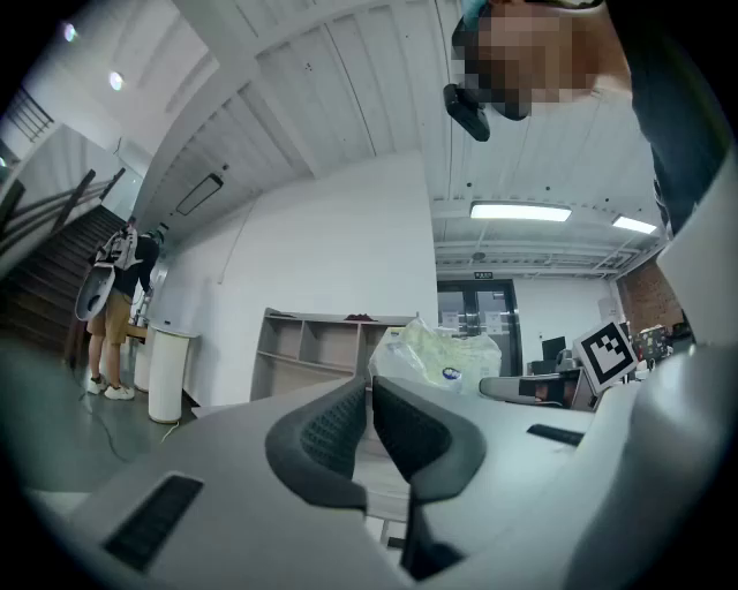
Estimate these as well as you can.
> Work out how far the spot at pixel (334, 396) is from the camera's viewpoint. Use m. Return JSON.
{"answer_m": 0.08}
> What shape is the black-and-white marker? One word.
Square
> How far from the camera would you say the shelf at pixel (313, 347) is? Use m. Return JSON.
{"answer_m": 0.95}
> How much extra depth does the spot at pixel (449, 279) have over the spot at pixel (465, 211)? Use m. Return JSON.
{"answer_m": 1.43}
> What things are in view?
A gripper, a shelf unit, a clear plastic bag, a staircase, ceiling lights, a black-and-white marker and two people are in view.
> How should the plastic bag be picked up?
Pinch it gently to avoid tearing.
